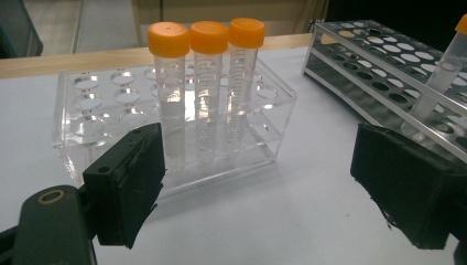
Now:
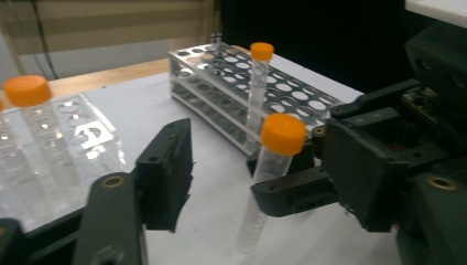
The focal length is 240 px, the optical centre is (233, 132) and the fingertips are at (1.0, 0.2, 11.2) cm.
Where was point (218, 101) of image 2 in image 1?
[369, 82]
